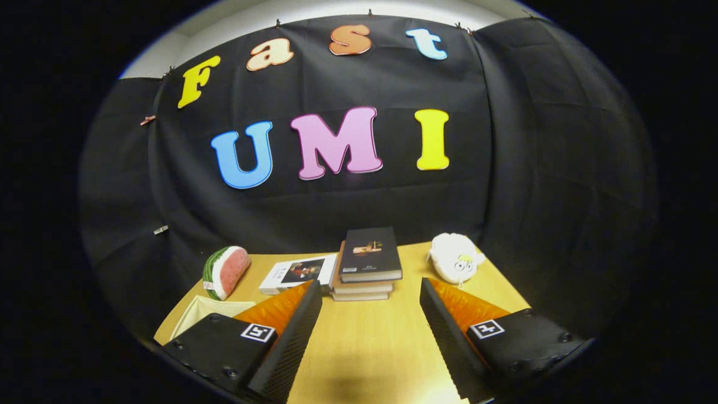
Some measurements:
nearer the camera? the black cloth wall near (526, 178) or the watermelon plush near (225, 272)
The watermelon plush, I think.
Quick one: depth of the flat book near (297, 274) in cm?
Maybe 57.5 centimetres.
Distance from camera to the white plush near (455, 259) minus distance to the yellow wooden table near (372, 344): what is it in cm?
Looks like 15.3 centimetres.
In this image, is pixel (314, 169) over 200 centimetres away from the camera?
no
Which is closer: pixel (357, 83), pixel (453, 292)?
Looks like pixel (453, 292).
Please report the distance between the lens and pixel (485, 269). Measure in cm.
Roughly 52.9 centimetres.
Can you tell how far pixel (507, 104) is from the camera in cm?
Looks like 64.7 centimetres.
